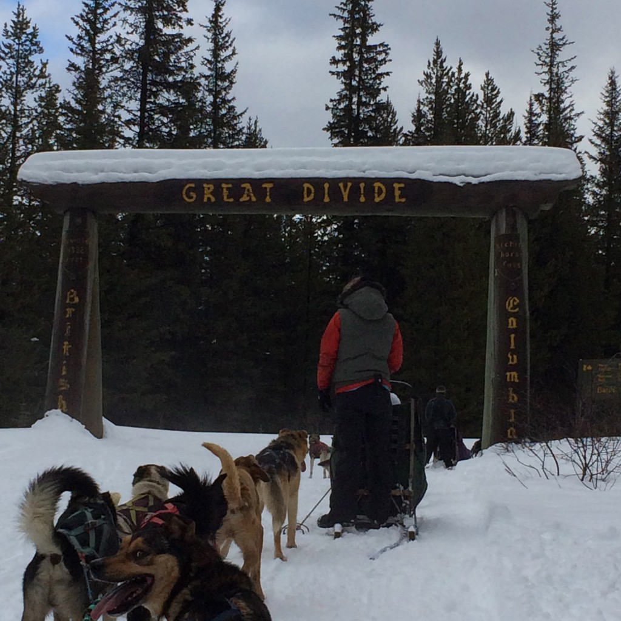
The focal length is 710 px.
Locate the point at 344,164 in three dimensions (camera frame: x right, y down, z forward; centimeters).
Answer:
(50, -218, 1057)

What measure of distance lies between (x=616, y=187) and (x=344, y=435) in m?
32.0

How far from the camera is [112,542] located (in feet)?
11.3

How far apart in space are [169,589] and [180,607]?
0.32 feet

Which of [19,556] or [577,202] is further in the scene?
[577,202]

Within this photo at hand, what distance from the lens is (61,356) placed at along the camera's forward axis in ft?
35.8

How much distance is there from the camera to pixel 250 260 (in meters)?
29.3

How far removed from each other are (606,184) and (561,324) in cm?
887

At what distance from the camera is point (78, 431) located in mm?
10336

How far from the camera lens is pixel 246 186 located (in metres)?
10.7

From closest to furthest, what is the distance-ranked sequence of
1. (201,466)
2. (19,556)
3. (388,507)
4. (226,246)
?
(19,556) < (388,507) < (201,466) < (226,246)

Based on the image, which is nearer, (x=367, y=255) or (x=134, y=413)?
(x=134, y=413)

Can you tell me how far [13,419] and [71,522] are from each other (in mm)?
20337

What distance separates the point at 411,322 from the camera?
1072 inches

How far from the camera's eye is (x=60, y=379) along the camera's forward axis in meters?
10.9

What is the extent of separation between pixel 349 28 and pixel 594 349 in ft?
57.0

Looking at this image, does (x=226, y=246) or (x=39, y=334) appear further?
(x=226, y=246)

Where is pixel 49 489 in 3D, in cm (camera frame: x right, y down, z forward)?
(-123, 84, 333)

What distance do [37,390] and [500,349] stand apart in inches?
676

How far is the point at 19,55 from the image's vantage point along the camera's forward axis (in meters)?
28.3

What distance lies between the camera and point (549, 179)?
1009 centimetres

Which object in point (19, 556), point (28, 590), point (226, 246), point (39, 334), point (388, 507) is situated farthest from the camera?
point (226, 246)

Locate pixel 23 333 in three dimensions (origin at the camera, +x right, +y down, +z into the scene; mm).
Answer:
(-8980, 730, 22203)
